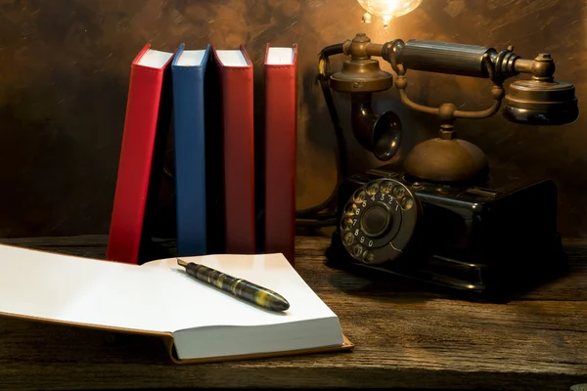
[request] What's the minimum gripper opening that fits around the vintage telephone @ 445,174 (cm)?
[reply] About 23.3 cm.
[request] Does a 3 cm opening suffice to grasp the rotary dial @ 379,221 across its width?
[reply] Nope.
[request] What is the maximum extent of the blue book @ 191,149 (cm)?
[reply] About 18.8 cm.
